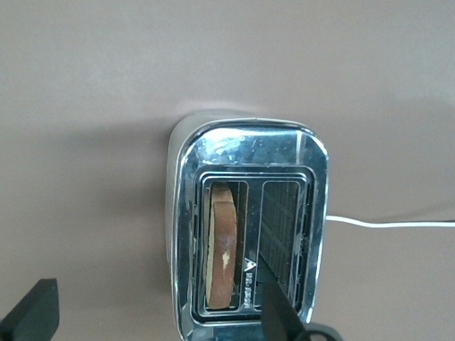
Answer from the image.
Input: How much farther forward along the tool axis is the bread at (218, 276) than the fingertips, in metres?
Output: 0.14 metres
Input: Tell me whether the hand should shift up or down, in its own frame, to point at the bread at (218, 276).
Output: down
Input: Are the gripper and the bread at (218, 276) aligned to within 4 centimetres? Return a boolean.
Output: false
